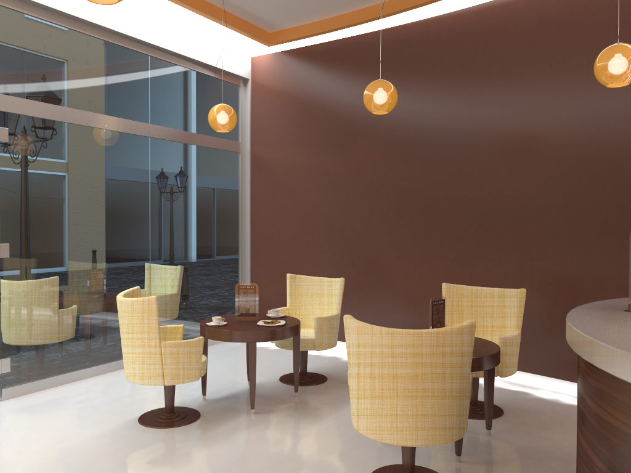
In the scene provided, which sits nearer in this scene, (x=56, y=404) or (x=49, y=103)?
(x=56, y=404)

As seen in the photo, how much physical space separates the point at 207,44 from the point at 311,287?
3.30 meters

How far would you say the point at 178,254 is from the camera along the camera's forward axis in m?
6.44

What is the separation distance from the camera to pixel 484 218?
220 inches

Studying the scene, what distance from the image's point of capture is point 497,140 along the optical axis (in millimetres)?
5491

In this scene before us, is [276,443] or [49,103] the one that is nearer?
[276,443]

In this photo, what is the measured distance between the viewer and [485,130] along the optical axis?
18.3ft

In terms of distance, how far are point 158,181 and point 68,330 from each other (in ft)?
6.14

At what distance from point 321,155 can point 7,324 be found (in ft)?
12.7

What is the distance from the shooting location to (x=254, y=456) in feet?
11.8

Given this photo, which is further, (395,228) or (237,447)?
(395,228)

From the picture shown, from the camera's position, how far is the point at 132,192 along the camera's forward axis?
587 cm

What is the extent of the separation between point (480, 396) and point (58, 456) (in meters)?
3.42

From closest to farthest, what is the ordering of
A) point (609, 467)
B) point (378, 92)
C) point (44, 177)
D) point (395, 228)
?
1. point (609, 467)
2. point (378, 92)
3. point (44, 177)
4. point (395, 228)

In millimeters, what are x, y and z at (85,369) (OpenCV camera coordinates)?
(-2274, 1318, 5398)

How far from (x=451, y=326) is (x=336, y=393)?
7.74ft

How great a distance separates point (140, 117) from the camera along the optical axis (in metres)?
5.95

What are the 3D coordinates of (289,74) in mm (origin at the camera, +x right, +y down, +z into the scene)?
(-331, -2100, 7066)

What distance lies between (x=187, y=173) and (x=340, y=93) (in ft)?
6.88

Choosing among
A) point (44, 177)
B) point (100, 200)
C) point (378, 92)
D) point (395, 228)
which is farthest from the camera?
point (395, 228)

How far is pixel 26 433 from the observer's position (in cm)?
399

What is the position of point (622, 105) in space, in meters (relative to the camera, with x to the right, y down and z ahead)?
(2.60, -1.11, 4.63)

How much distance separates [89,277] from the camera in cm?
544
